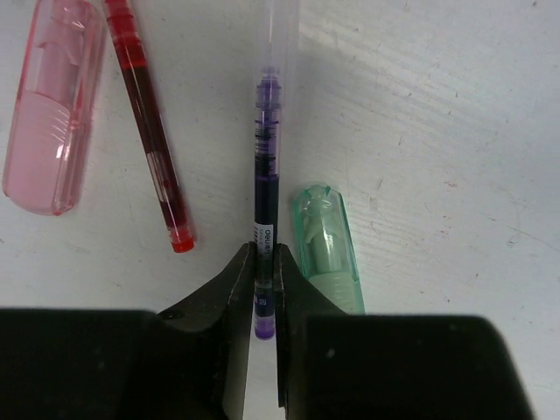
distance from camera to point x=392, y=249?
15.4 cm.
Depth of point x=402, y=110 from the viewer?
13.3 cm.
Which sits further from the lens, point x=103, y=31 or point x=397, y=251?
Point x=397, y=251.
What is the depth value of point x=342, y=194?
14.6 cm.
